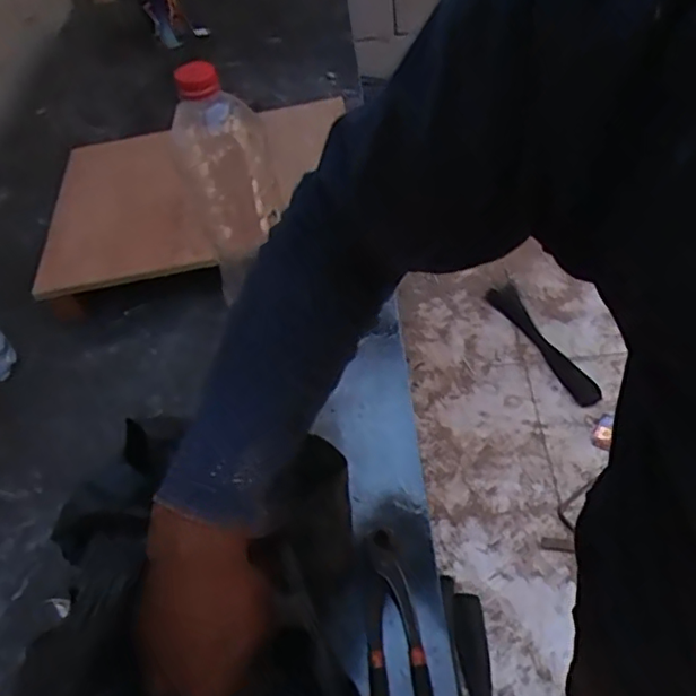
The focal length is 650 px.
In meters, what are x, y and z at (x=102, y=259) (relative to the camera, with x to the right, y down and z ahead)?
(-0.292, -0.106, 0.777)

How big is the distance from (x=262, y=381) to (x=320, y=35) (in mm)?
1067

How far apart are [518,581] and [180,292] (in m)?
0.918

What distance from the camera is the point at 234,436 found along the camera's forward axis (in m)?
0.364

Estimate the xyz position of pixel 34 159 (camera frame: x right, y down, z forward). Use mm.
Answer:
(-551, -331, 1148)

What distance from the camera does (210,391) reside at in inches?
14.76

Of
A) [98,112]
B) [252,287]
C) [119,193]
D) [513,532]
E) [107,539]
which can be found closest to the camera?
[252,287]

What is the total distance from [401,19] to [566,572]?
5.033 feet

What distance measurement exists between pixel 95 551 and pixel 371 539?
8.29 inches

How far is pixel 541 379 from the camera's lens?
160.2 centimetres

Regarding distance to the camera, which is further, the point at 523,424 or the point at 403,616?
the point at 523,424

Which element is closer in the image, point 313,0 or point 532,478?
point 313,0

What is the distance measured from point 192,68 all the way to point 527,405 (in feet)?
4.137

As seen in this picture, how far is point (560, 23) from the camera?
0.213 metres

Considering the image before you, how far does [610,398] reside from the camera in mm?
1531

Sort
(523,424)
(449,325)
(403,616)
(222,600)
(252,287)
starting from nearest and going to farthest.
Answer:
(222,600)
(252,287)
(403,616)
(523,424)
(449,325)

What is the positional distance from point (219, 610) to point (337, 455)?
182mm

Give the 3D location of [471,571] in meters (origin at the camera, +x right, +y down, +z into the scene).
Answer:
(0.255, 0.458, 1.347)

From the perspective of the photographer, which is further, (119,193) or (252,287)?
(119,193)

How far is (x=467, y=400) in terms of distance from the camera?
159.9 cm

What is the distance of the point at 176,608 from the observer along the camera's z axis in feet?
1.120

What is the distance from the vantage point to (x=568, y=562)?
1309 millimetres

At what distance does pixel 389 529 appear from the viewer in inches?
22.00
